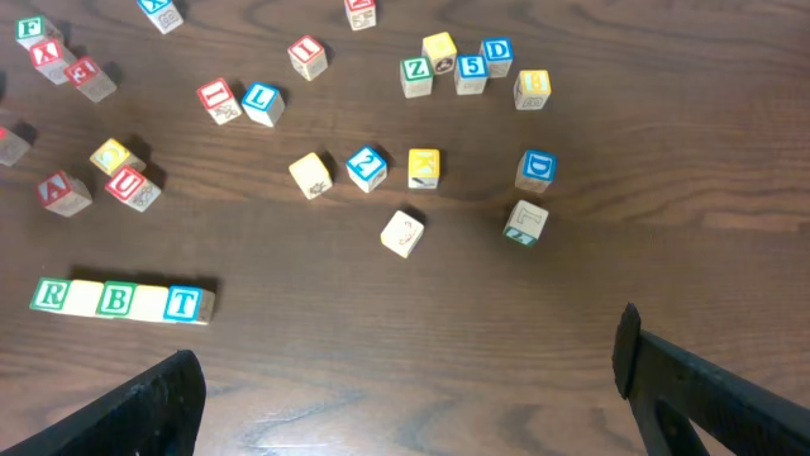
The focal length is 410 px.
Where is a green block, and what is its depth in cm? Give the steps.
Pixel: (52, 289)
Edge pixels: (47, 310), (53, 279)
Apparent span = √((53 − 47)² + (310 − 279)²) = 32 px
Actual span ≈ 2.8 cm
Distance = focal length × actual span ÷ apparent span = 410 × 2.8 ÷ 32 = 35.9 cm
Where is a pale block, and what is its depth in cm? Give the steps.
Pixel: (308, 170)
Edge pixels: (301, 160), (322, 191)
Apparent span = √((322 − 301)² + (191 − 160)²) = 37 px
Actual span ≈ 3.7 cm
Distance = focal length × actual span ÷ apparent span = 410 × 3.7 ÷ 37 = 41.0 cm
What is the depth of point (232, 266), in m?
0.406
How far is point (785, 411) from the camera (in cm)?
6.2
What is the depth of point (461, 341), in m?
0.386
